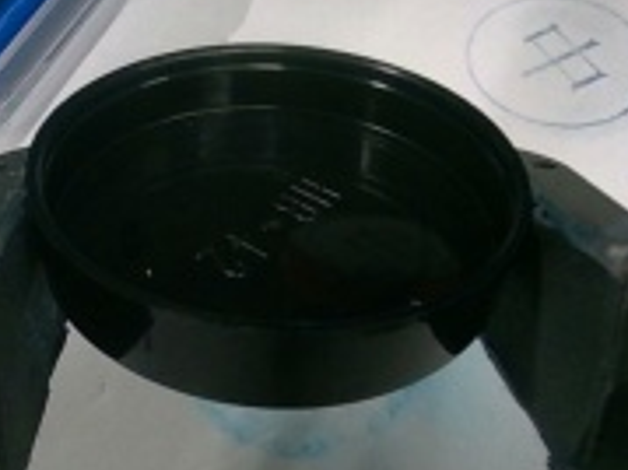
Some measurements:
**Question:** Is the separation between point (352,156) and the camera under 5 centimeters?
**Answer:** no

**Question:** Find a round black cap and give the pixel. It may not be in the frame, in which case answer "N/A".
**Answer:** (278,229)

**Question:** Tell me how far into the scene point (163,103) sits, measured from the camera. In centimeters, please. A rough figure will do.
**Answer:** 9 centimeters

